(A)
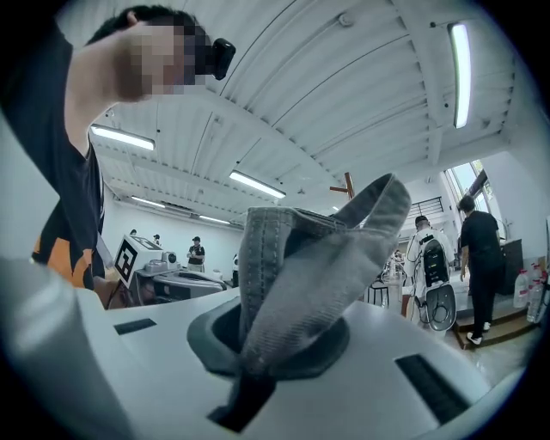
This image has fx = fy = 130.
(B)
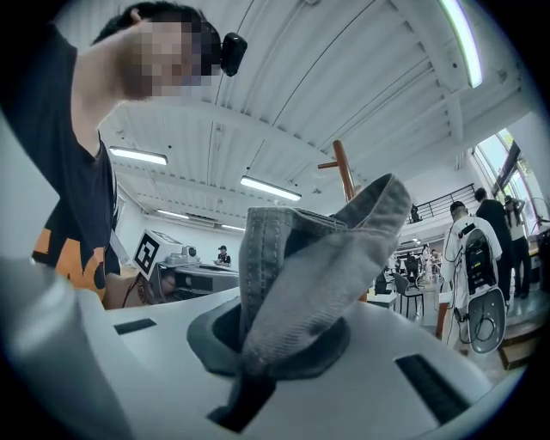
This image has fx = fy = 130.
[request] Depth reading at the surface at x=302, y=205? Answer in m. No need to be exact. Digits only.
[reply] 3.6
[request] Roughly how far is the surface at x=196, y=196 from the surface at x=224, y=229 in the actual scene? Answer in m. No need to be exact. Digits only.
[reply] 1.9
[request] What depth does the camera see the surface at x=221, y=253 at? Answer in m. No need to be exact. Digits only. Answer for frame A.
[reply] 4.8
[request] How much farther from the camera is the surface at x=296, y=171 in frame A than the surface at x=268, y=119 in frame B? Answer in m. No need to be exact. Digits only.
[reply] 1.0
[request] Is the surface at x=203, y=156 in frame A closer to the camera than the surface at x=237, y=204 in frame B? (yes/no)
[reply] yes
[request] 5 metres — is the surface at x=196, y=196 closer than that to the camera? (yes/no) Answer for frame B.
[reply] yes
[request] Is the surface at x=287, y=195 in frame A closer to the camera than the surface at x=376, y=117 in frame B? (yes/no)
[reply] no
